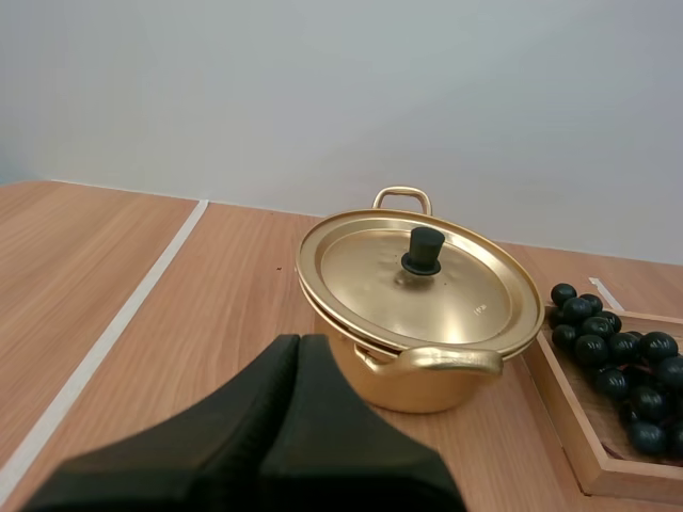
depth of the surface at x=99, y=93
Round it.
It's 43 centimeters away.

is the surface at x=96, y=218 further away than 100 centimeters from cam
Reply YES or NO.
NO.

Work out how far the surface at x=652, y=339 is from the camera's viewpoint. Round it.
I'd say 27 centimeters.

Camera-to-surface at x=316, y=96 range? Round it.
Roughly 42 centimeters from the viewpoint.

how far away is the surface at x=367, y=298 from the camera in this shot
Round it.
26 centimeters from the camera.

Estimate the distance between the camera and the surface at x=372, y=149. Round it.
45 centimeters from the camera.

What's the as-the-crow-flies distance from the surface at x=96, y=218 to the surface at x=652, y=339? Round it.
roughly 50 centimeters

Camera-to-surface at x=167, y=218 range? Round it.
Somewhere near 45 centimeters.

